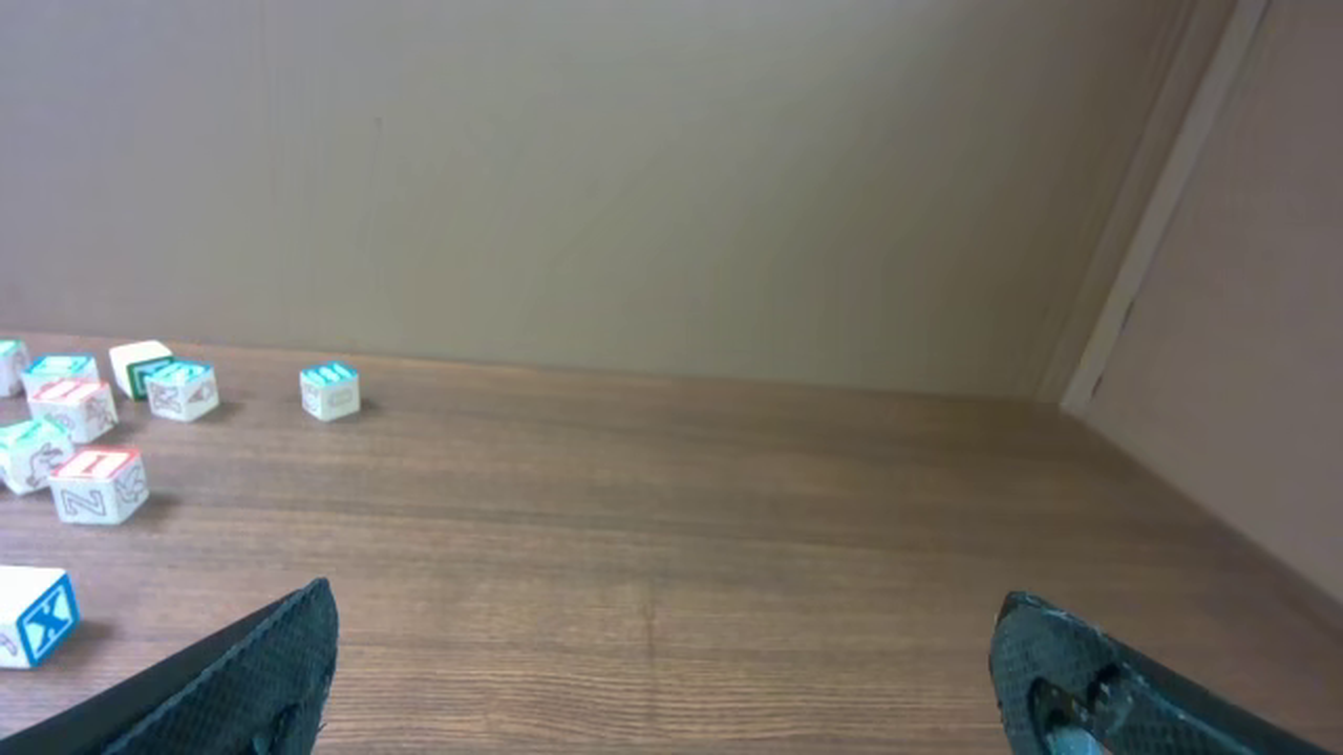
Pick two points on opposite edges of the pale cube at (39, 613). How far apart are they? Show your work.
Real span ≈ 3.9 cm
Edges: (39, 569), (39, 663)
Span in pixels = 663 - 569 = 94 px
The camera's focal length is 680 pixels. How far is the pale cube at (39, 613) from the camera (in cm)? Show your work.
Depth = focal length × real span / span in pixels = 680 × 3.9 / 94 = 28.2 cm
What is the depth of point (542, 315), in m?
0.623
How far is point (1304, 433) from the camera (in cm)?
50.9
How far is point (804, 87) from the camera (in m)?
0.570
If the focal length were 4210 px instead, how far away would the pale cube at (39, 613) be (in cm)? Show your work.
Depth = focal length × real span / span in pixels = 4210 × 3.9 / 94 = 174.7 cm
